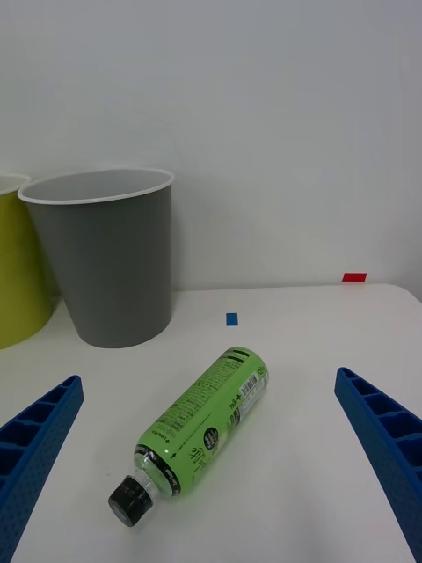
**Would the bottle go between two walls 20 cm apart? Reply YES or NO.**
YES

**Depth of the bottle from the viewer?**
About 32.8 cm

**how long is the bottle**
About 20.7 cm

